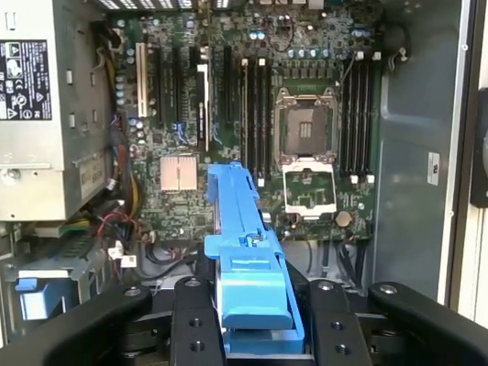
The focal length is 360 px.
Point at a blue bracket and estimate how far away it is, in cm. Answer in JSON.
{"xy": [255, 290], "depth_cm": 10.9}
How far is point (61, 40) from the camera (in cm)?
30.6
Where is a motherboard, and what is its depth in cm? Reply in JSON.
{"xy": [270, 88], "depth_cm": 44.3}
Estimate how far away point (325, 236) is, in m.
0.480
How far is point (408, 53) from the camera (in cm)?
39.2
